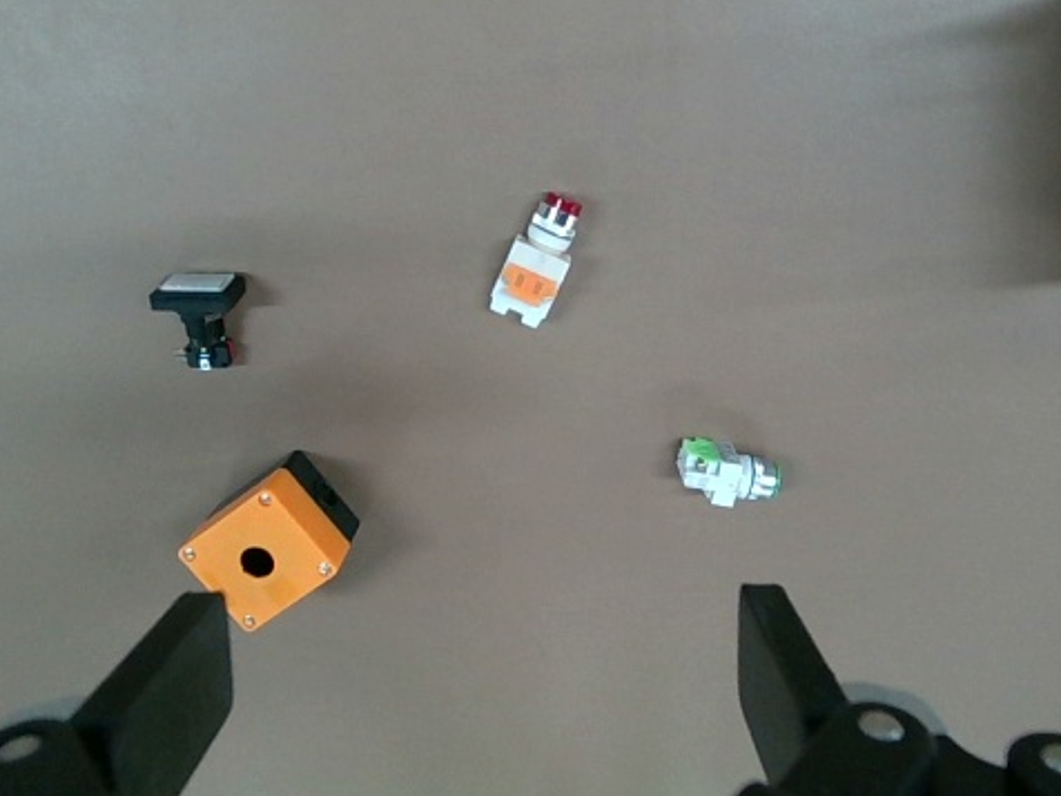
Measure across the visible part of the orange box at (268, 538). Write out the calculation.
Actual span ~ 7.4 cm
Edge pixels: (236, 498), (311, 592)
Span in pixels = sqrt((311 - 236)**2 + (592 - 498)**2) = 120 px
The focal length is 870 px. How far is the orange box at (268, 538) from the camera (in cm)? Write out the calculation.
Depth = focal length * actual span / span in pixels = 870 * 7.4 / 120 = 53.6 cm
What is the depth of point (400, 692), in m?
0.63
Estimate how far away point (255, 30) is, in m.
0.53
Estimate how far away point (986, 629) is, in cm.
61.1
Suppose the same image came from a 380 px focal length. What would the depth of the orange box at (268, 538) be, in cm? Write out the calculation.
Depth = focal length * actual span / span in pixels = 380 * 7.4 / 120 = 23.4 cm
